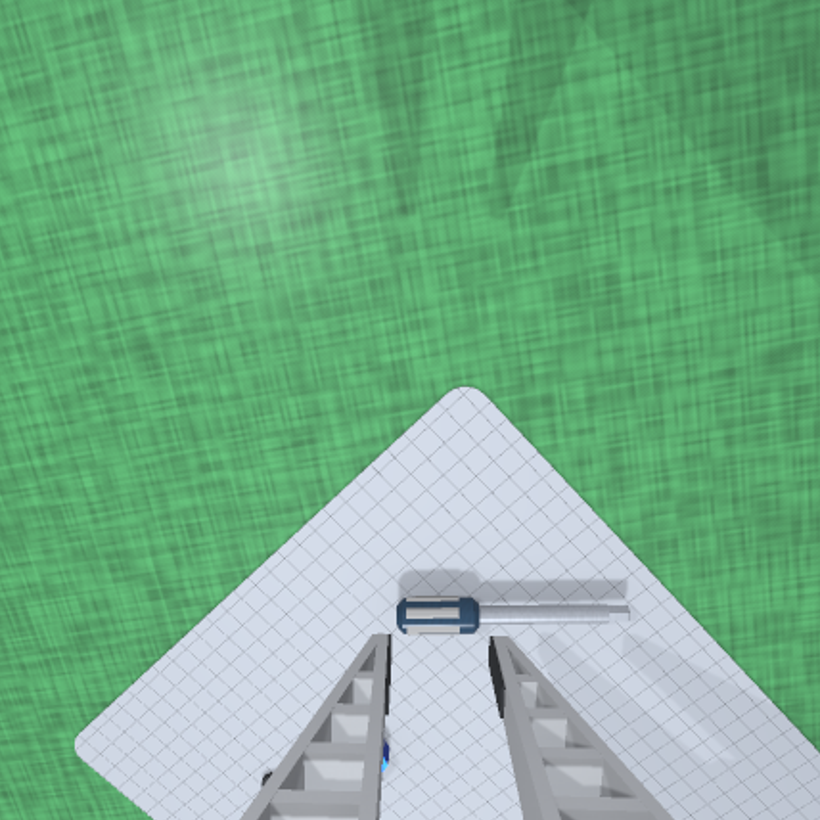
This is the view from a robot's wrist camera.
Tell me the up/down offset of point (458, 171) relative to the end effector's line of sight in the wrist image.
1: 5.9 inches down
2: 5.9 inches up
2
From the jaws, how far left or right is the screwdriver at (474, 614)?
1: 0.9 inches to the right
2: 0.9 inches to the left
1
The gripper tips — how far from point (786, 71)?
1: 72.4 inches
2: 37.9 inches
3: 19.9 inches
4: 10.4 inches
4
Give me the side offset to point (458, 171), measured from the fingertips.
0.5 inches to the right
how far in front of the tool tip is the screwdriver at (474, 614), along the approach
1: 8.9 inches
2: 17.3 inches
3: 4.6 inches
3
